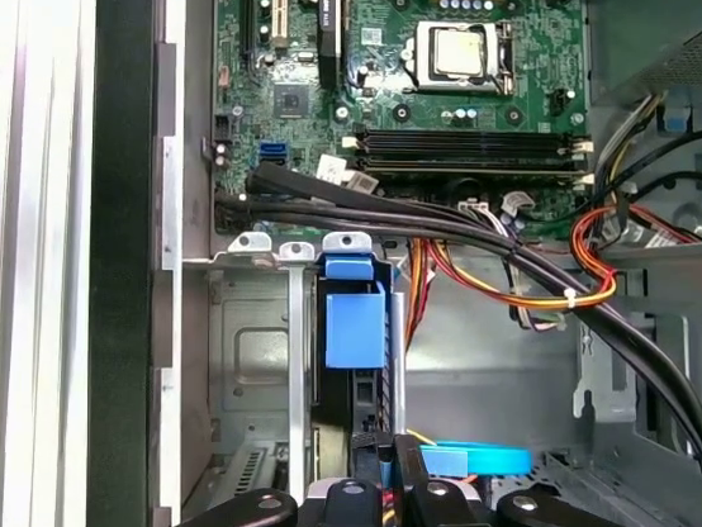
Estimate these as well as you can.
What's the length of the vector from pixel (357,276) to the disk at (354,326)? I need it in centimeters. 1.8 centimeters
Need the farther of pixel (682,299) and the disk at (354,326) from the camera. pixel (682,299)
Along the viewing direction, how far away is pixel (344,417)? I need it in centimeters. 18.0 centimeters
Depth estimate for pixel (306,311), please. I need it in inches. 7.3 inches
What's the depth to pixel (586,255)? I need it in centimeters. 28.8 centimeters
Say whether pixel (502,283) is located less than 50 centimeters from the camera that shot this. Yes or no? yes
